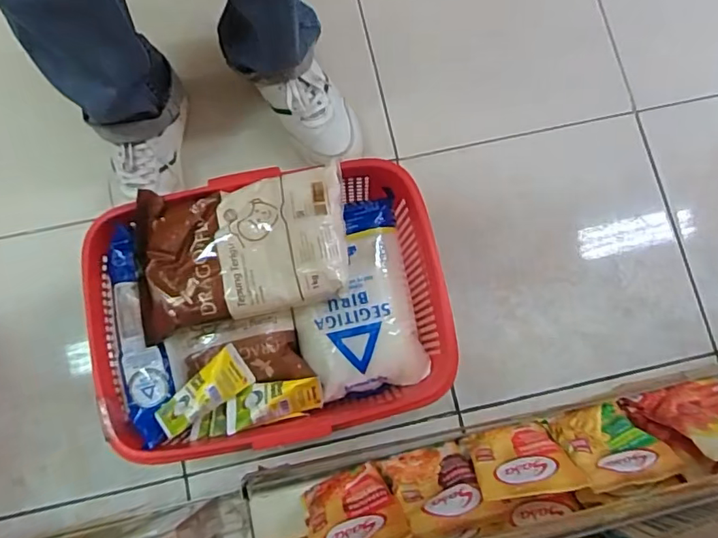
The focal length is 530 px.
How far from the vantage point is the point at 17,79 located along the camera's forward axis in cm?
90.6

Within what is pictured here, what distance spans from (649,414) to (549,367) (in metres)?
0.163

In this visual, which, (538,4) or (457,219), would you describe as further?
(538,4)

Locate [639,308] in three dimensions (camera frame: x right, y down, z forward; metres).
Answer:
(0.422, 0.059, 0.790)

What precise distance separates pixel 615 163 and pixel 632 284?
0.198 metres

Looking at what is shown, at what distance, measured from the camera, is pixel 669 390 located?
592 mm

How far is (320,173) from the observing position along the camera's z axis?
588mm

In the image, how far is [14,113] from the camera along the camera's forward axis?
893 mm

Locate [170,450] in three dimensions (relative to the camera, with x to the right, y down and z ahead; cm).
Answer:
(-20.0, 19.3, 55.7)

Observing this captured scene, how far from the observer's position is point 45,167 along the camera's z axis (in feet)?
2.967

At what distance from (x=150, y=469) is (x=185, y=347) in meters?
0.264

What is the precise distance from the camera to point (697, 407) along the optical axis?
56.8 centimetres

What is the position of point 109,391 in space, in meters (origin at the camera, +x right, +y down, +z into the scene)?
(-0.267, 0.131, 0.561)

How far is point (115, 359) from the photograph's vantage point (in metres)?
0.583

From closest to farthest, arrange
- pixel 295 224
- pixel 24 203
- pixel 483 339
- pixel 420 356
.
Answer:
pixel 295 224 < pixel 420 356 < pixel 483 339 < pixel 24 203

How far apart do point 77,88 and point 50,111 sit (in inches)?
14.53

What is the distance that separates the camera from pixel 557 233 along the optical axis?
2.678 feet

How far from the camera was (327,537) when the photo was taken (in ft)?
1.688

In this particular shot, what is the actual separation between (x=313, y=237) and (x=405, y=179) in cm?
12.5

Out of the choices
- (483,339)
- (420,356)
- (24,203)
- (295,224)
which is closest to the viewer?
(295,224)

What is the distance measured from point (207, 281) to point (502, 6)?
74.1 centimetres

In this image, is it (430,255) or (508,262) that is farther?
(508,262)

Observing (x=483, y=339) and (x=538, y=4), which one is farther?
(x=538, y=4)
